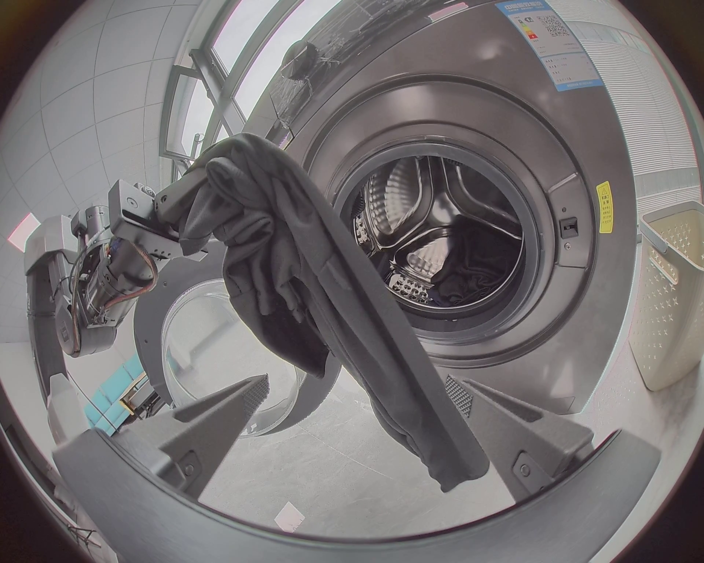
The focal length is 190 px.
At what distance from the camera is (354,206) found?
31.9 centimetres

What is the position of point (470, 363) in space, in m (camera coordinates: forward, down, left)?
(0.305, 0.154, -0.219)

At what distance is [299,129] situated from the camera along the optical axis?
22.5cm

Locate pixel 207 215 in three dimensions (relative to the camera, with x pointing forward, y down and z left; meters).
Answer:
(0.099, -0.042, 0.092)

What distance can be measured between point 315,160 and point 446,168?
1.068 feet

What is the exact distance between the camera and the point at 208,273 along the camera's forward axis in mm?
283

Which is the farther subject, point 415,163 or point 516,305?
point 415,163

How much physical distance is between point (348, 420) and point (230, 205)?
2.328ft

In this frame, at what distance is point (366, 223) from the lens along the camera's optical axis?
2.024 feet

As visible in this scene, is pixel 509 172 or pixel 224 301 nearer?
pixel 509 172

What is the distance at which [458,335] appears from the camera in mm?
294

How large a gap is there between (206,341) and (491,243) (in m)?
0.57

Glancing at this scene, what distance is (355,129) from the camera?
200mm

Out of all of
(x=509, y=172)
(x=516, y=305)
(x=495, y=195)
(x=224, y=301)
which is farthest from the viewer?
(x=495, y=195)

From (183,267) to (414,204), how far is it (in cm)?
54.8

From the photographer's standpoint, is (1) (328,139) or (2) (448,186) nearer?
(1) (328,139)

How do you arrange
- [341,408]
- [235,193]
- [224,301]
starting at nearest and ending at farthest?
[235,193]
[224,301]
[341,408]

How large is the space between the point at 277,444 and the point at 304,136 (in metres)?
0.96

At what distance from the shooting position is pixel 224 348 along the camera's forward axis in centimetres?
29.5

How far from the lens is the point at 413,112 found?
158 millimetres

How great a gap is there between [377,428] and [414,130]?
2.315 ft

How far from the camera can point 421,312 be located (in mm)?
382

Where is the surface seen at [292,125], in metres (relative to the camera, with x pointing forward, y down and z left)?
(0.225, -0.228, 0.090)
